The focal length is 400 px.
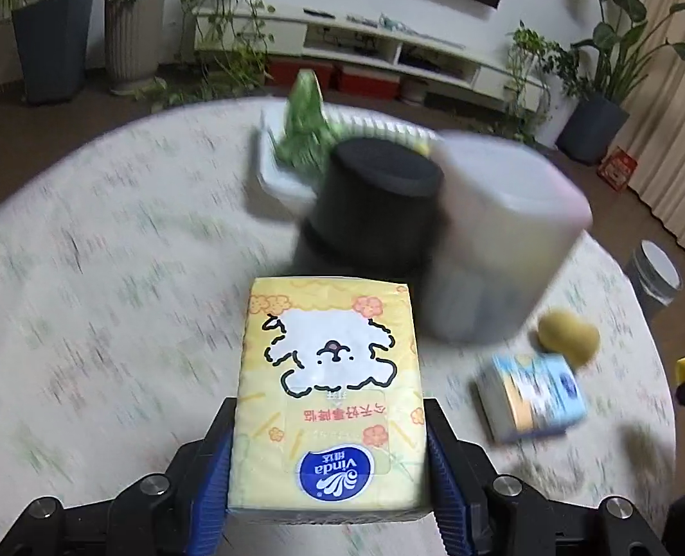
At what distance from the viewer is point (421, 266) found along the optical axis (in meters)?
0.23

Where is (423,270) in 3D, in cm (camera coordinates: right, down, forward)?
(5.0, -0.5, 24.1)

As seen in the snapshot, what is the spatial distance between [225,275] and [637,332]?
0.43 m

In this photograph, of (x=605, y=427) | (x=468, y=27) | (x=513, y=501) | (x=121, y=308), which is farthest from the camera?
(x=468, y=27)

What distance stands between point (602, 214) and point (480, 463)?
233.1 centimetres

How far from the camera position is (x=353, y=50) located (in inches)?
75.12

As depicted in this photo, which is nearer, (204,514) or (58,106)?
(204,514)

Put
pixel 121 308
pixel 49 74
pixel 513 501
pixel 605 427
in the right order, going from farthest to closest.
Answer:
pixel 49 74 → pixel 605 427 → pixel 121 308 → pixel 513 501

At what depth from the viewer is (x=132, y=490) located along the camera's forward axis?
0.214ft

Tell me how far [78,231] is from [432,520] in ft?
1.06

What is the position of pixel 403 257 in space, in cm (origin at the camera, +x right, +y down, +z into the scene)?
(3.5, -1.2, 22.2)

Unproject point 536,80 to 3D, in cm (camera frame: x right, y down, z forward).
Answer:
(120.1, -124.1, 202.7)

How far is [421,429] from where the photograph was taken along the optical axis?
97 mm

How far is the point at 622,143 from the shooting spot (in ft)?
7.87

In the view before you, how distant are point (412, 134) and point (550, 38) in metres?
2.50

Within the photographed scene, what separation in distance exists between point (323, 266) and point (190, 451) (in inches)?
6.12

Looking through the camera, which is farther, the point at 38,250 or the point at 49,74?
the point at 49,74

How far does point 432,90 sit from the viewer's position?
2.21 meters

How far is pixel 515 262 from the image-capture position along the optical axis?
22.8cm

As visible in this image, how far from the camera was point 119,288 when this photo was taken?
0.24m

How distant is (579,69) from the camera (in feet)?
6.76

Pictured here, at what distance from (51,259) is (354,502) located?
0.919ft

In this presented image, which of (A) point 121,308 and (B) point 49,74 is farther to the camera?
(B) point 49,74
